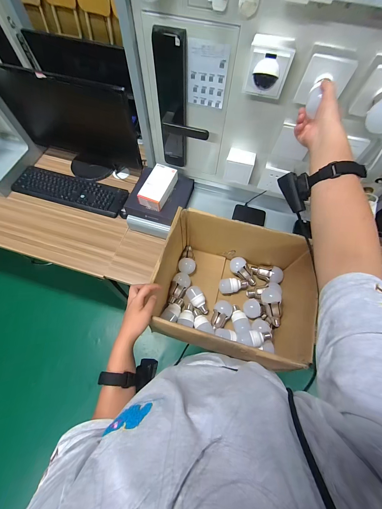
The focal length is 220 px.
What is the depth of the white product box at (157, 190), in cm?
76.2
